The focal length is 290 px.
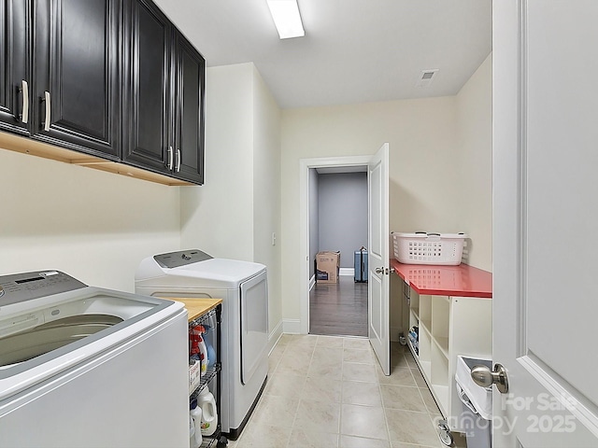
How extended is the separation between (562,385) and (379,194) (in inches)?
87.5

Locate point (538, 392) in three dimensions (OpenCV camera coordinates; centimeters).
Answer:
(42, 30, 52)

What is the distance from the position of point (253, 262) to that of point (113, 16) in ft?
5.52

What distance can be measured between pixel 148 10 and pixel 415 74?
212 cm

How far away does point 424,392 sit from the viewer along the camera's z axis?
86.2 inches

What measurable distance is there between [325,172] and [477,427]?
5.56 m

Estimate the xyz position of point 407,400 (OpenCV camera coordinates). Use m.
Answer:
(0.78, 1.27, 2.08)

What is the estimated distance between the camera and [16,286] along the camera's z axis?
112 centimetres

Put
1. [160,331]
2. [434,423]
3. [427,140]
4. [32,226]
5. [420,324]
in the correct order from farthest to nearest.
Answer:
[427,140] > [420,324] > [434,423] > [32,226] > [160,331]

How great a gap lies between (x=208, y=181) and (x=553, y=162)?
7.66 feet

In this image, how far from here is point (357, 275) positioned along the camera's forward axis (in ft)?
20.3

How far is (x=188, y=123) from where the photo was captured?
2037 millimetres

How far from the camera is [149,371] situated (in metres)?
0.90

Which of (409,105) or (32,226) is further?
(409,105)

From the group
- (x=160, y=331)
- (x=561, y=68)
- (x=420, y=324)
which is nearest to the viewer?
(x=561, y=68)

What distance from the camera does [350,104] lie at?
3217 millimetres

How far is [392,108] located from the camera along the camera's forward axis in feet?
10.3

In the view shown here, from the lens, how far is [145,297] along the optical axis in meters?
1.19

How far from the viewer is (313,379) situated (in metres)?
2.36

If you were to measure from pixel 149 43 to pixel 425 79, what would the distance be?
7.52 ft

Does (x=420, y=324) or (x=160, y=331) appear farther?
(x=420, y=324)

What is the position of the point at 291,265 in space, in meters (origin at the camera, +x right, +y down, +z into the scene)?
(-0.08, 0.48, 3.36)

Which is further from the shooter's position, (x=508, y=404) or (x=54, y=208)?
(x=54, y=208)
